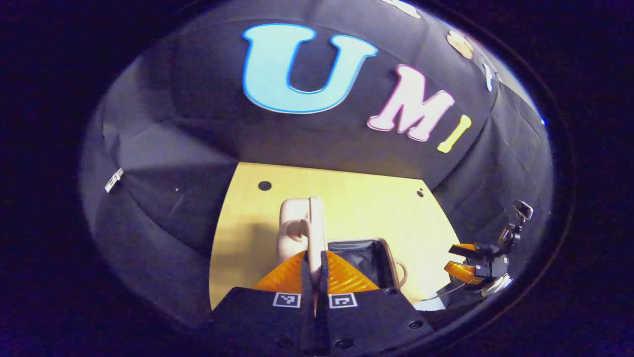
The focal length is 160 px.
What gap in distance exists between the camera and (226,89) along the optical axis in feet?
1.049

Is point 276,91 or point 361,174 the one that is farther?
point 361,174

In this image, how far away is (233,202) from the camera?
0.492m

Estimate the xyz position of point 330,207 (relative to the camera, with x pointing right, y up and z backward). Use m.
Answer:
(0.053, -0.111, -0.576)

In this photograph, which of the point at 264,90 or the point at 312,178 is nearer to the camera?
the point at 264,90

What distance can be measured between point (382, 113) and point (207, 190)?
0.773 m

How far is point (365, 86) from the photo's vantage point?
14.74 inches

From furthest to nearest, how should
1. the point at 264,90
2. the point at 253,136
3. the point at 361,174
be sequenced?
1. the point at 361,174
2. the point at 253,136
3. the point at 264,90

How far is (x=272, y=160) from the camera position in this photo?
0.630m

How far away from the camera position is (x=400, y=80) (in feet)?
1.127

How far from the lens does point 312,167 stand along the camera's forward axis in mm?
694

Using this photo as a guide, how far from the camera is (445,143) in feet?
1.844

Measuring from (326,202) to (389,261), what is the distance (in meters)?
0.335

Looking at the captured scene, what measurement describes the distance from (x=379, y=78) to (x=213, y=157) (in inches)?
26.65

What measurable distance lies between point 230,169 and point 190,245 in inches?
16.47

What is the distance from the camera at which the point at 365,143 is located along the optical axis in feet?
1.892

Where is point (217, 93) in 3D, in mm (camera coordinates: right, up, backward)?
(-282, 283, -322)

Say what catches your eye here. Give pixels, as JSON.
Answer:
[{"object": "small silver clip", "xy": [114, 180]}]
